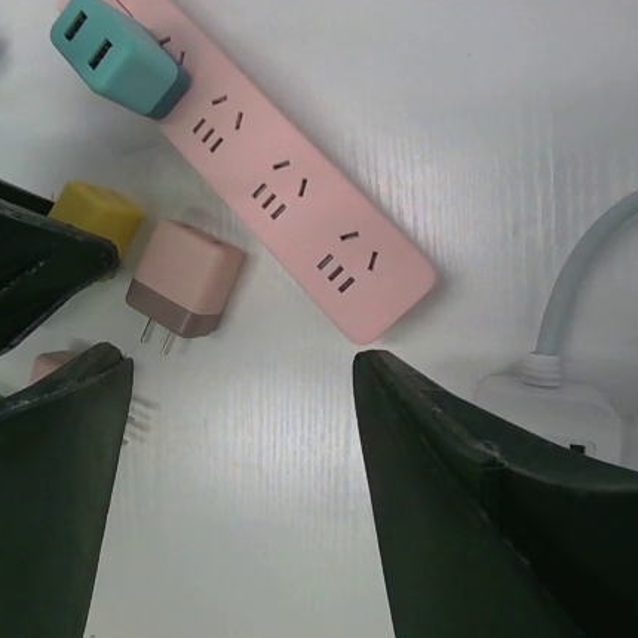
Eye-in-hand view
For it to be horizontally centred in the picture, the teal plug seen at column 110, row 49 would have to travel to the right.
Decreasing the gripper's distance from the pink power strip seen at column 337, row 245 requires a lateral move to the right.
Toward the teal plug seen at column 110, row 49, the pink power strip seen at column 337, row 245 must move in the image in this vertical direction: up.
